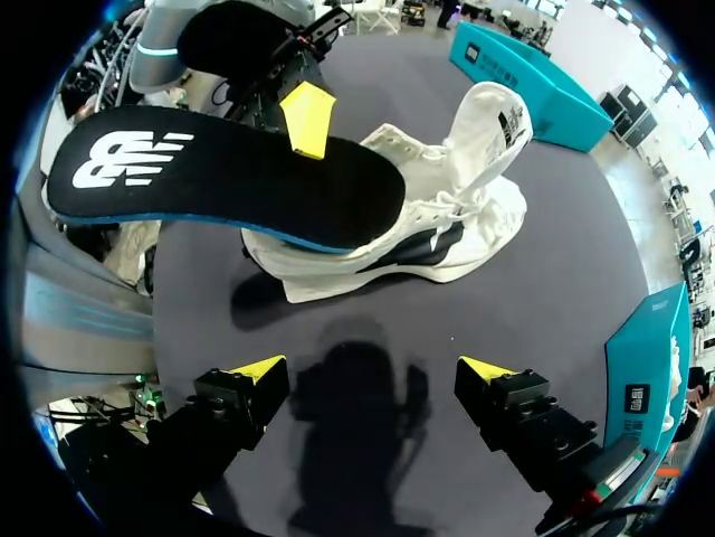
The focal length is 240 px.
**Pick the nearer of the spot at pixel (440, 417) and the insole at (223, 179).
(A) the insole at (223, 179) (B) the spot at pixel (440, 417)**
A

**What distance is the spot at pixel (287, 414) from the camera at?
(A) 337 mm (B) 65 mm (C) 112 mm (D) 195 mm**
D

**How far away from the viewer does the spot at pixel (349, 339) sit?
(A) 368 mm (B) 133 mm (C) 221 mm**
C

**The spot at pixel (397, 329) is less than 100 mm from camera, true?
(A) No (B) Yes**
A

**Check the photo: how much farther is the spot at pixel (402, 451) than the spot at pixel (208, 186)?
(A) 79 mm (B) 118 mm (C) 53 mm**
B

